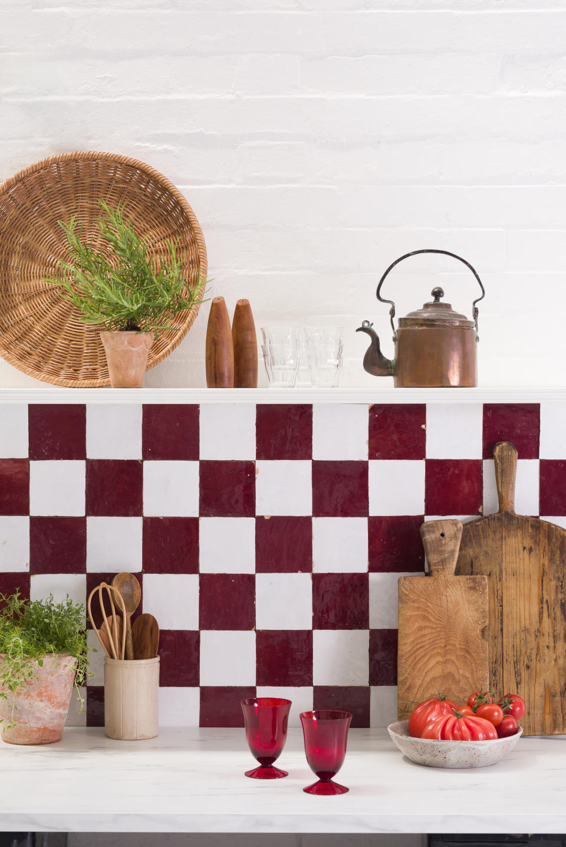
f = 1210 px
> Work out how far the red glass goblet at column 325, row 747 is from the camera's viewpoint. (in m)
Its depth is about 1.90m.
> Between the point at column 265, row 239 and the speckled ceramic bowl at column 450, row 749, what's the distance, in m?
Looks like 0.97m.
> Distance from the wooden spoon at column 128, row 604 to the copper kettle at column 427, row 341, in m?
About 0.72m, straight-line.
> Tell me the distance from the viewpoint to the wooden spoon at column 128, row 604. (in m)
2.21m or so.
